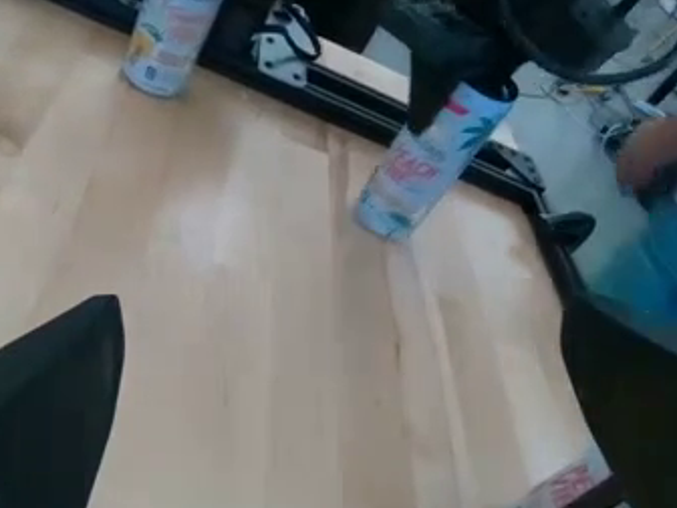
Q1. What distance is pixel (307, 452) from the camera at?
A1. 376 mm

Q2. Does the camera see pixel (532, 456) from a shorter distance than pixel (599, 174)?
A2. yes

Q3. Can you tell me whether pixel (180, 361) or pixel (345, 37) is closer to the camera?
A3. pixel (180, 361)

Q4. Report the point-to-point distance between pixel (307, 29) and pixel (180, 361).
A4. 427 mm

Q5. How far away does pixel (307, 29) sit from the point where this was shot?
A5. 674 mm

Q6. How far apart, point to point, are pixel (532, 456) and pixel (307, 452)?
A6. 180 mm

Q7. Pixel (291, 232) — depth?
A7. 504 mm

